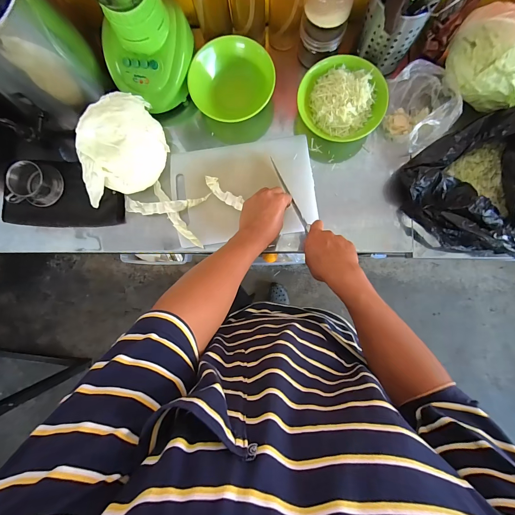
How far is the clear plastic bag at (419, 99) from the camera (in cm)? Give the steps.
Edges: (384, 131), (449, 81)
Physical span ~ 15.9 cm
Span in the image = sqrt((449 - 384)**2 + (131 - 81)**2) = 82 px
Focal length ~ 270 px
Depth = focal length * physical span / span in the image = 270 * 15.9 / 82 = 52.4 cm
